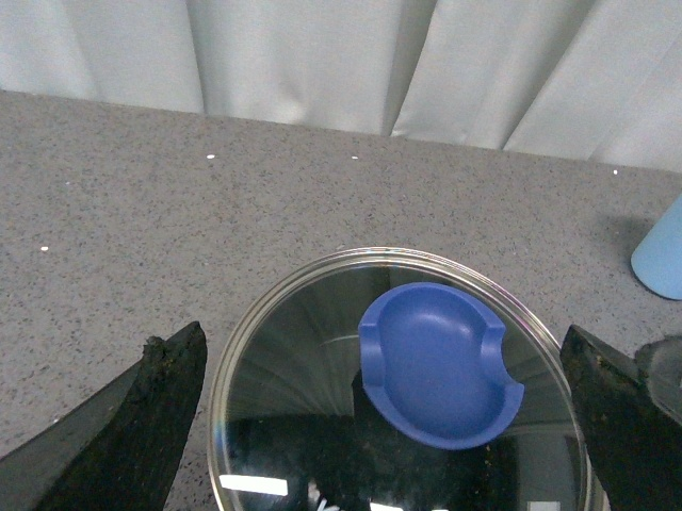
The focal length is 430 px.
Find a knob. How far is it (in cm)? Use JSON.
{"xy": [436, 367], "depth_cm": 14.8}
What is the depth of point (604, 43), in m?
0.355
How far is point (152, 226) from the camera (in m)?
0.336
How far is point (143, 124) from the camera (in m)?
0.411
